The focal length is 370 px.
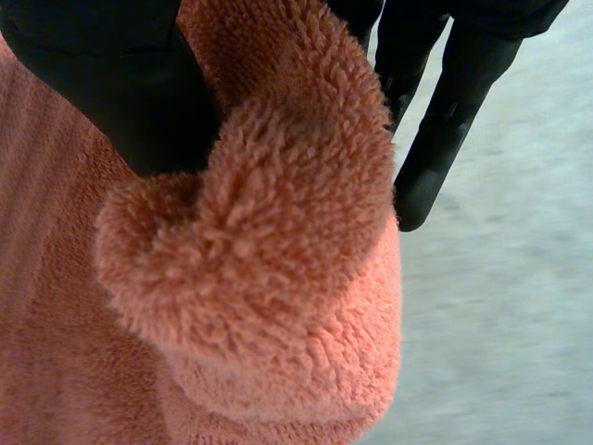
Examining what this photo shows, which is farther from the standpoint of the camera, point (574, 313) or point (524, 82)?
point (524, 82)

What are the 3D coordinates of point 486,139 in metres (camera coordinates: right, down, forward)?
(0.310, -0.128, 0.581)

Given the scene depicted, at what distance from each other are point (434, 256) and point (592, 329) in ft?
0.78

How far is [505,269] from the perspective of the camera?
20.69 inches

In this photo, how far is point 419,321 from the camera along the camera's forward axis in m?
0.51

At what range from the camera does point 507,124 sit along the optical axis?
0.59 metres

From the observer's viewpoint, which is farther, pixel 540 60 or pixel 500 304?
pixel 540 60

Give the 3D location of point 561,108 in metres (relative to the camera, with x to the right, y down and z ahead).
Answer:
(0.443, -0.185, 0.598)

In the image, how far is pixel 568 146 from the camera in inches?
22.83

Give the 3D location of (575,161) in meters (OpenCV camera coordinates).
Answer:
(0.448, -0.092, 0.573)

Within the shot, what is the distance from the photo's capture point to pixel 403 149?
0.57 m

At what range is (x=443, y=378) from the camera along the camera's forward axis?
48.5 cm

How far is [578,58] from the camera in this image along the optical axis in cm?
62.5

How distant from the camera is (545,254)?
0.53 m

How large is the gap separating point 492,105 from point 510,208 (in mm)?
178

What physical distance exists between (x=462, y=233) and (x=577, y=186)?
0.20 meters

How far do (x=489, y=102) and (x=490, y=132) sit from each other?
5.5 centimetres

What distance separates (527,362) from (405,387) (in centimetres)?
17.3

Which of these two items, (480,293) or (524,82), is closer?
(480,293)

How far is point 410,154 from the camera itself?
0.29 metres

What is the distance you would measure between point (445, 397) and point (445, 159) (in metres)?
0.36
